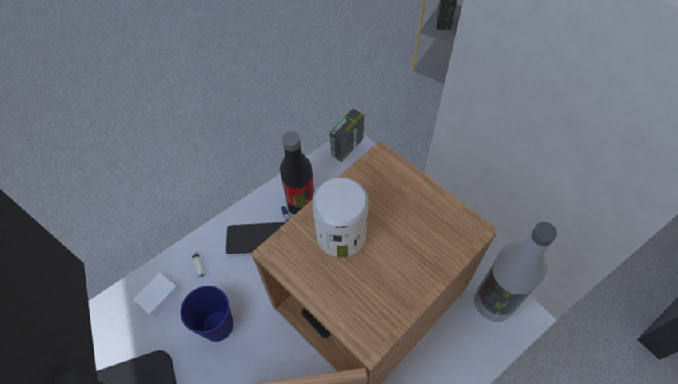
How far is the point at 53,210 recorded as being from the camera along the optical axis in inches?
86.17

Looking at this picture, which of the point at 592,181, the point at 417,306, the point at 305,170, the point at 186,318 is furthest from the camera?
the point at 592,181

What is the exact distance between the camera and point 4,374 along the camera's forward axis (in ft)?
1.847

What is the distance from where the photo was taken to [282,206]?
43.43 inches

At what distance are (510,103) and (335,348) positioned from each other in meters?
0.691

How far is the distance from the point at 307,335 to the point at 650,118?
72.7 centimetres

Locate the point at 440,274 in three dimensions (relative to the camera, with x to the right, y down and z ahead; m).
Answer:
(0.146, 0.118, 0.759)

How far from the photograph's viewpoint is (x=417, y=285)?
752 mm

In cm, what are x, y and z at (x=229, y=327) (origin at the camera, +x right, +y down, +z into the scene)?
(-19.3, 23.9, 93.5)

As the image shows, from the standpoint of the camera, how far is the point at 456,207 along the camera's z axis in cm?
81.3

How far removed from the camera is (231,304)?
99.9cm

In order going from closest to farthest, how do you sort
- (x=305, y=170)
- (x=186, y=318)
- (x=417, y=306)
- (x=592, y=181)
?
(x=417, y=306)
(x=186, y=318)
(x=305, y=170)
(x=592, y=181)

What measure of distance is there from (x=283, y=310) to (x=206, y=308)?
5.47 inches

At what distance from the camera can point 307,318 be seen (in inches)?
37.90

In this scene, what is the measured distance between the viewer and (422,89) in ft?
8.131

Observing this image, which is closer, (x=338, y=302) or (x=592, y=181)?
(x=338, y=302)

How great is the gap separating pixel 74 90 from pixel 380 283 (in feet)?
7.469

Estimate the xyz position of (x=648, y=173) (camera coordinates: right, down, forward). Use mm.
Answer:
(596, -36, 1024)

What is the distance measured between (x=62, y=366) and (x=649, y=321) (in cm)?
193.3

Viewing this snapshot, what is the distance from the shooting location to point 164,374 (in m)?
0.928

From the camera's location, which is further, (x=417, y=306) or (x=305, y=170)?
(x=305, y=170)

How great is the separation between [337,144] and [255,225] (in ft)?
0.776
